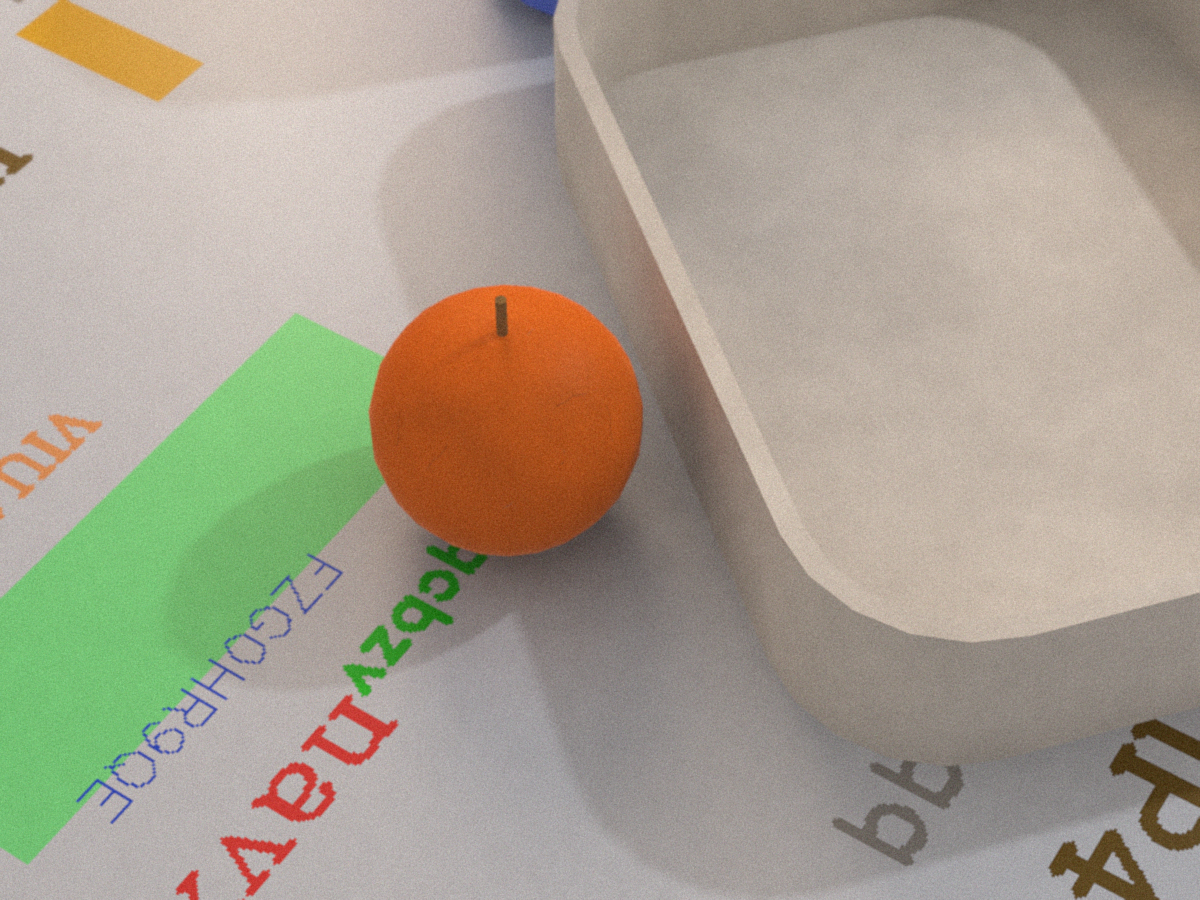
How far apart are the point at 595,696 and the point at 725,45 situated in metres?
0.217

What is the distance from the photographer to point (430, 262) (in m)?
0.588

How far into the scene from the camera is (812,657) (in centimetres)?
48.3

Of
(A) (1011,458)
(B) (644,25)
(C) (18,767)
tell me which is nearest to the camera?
(C) (18,767)

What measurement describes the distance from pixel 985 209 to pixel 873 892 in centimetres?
20.4

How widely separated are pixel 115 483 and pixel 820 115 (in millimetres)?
216

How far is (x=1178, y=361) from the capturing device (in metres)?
0.561

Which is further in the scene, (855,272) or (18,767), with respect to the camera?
(855,272)

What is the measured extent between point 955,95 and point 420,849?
10.64 inches

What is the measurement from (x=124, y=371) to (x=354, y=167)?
9.0 cm

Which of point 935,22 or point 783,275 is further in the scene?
point 935,22

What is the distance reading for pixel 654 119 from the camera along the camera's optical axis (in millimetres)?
620

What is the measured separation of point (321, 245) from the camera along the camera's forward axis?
59.2cm

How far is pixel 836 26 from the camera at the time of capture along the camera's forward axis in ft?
2.108

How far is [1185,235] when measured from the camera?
59.0 cm

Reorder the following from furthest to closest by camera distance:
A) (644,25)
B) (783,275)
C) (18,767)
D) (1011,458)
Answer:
(644,25)
(783,275)
(1011,458)
(18,767)

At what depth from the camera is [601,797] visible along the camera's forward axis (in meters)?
0.484

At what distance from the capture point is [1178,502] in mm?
532

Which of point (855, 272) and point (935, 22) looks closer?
point (855, 272)

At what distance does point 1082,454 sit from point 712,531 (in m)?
0.091

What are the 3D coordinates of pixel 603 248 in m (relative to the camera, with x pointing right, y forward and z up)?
(0.001, 0.577, 0.051)

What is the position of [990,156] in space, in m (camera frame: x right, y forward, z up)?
(0.104, 0.610, 0.078)

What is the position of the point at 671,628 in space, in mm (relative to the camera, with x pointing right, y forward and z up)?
(16, 512, -40)
